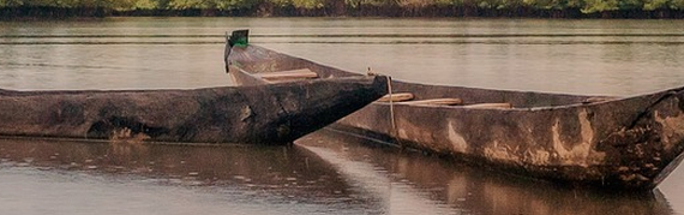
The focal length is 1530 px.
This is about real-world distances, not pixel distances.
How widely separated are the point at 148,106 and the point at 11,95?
147cm

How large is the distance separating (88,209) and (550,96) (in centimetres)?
445

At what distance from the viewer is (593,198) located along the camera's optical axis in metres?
10.3

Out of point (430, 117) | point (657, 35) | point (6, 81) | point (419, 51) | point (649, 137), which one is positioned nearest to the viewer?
point (649, 137)

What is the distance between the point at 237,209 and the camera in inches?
385

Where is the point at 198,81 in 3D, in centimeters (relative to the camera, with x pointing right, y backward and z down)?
(-233, -2479, -43)

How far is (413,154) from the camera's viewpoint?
1310cm

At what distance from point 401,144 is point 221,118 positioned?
5.23ft

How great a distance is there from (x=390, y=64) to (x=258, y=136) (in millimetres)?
18646

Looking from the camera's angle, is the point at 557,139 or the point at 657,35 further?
the point at 657,35

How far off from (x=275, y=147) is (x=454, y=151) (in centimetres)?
217

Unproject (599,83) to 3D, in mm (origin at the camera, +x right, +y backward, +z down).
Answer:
(3967, -23541, -370)

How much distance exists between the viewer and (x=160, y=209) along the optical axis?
977 centimetres

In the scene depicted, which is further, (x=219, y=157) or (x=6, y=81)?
(x=6, y=81)

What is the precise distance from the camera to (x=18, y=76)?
25775 mm

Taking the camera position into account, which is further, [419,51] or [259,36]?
[259,36]

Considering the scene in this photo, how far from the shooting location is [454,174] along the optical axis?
11.6 m

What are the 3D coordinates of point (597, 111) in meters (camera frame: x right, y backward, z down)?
(1.69, -10.14, 0.02)

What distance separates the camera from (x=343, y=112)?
13.0 m

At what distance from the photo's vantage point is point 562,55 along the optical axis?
35.2m

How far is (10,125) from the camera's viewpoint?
13948 mm

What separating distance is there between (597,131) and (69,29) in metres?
58.3

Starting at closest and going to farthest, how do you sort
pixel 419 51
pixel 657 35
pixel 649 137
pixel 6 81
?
pixel 649 137
pixel 6 81
pixel 419 51
pixel 657 35
